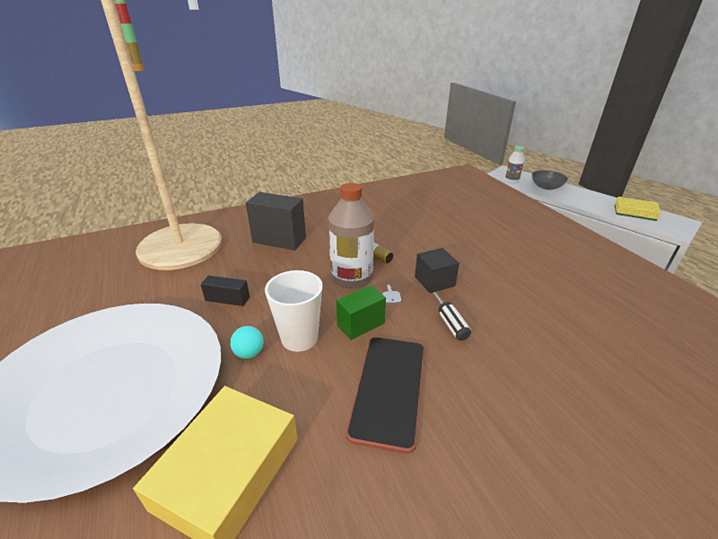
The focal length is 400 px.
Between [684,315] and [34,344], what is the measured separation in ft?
2.855

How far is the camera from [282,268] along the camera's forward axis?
0.670m

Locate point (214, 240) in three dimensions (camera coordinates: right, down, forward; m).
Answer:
(-0.256, -0.052, 0.715)

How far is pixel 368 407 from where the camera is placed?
43.9cm

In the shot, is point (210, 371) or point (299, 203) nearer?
point (210, 371)

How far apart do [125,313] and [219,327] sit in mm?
128

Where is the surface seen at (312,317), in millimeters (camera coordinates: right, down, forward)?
(-56, 58, 488)

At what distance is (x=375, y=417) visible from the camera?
1.408ft

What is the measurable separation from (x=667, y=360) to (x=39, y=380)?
764 millimetres

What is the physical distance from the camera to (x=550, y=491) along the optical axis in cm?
37.4

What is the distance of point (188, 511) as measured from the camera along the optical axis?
0.320 meters

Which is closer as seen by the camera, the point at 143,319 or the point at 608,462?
the point at 608,462

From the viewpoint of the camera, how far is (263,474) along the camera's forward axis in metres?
0.362

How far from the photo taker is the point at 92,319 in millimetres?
535

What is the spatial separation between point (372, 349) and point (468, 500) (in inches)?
7.83

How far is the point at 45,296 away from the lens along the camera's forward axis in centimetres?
60.7

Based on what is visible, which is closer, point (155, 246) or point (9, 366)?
point (9, 366)
